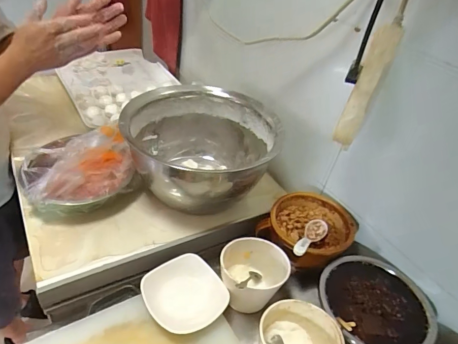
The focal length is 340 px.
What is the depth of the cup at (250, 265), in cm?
61.3
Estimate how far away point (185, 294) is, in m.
0.558
